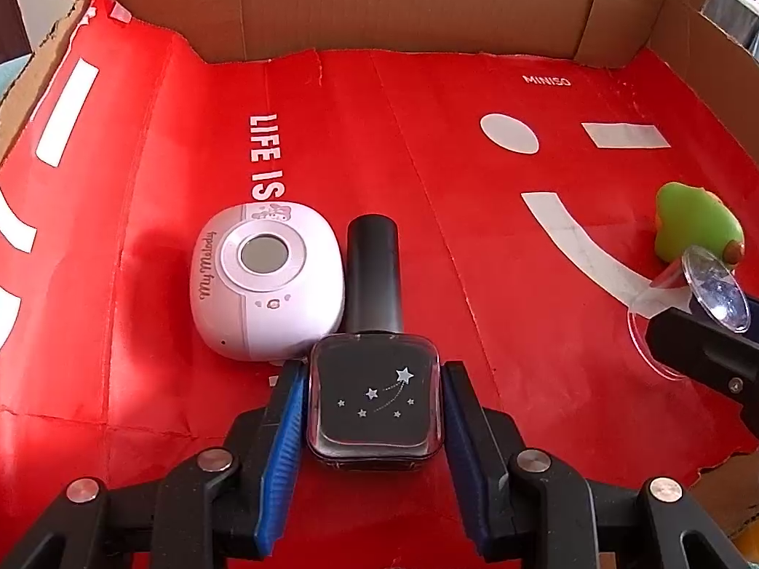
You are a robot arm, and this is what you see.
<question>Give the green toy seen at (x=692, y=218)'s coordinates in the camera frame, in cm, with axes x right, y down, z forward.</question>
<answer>(13.1, -1.7, 14.8)</answer>
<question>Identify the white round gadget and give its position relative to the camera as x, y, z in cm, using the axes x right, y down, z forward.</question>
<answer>(-2.9, 0.1, 12.4)</answer>
